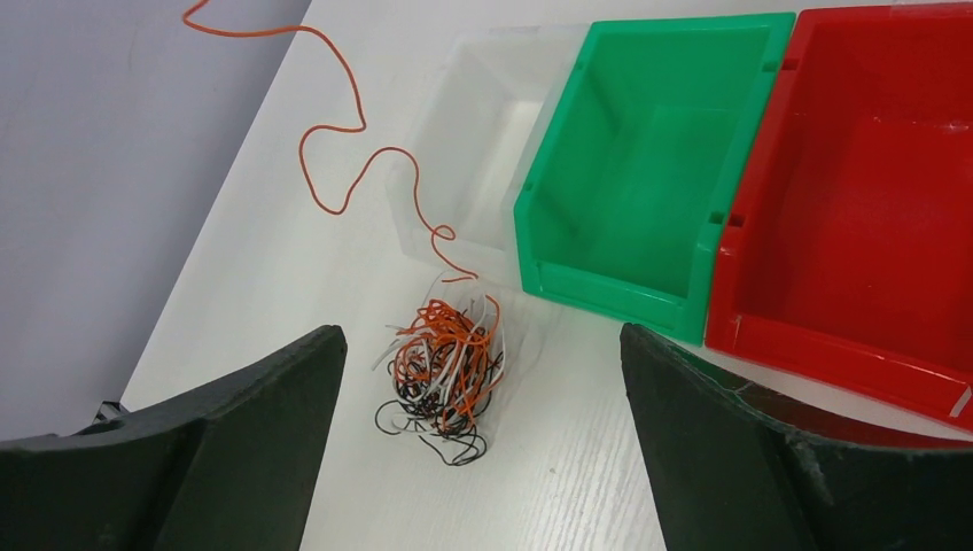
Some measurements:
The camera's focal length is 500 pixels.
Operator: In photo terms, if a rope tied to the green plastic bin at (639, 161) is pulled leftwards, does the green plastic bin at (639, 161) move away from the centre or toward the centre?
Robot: toward the centre
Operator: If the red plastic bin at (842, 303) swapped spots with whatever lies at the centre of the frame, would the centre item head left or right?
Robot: right
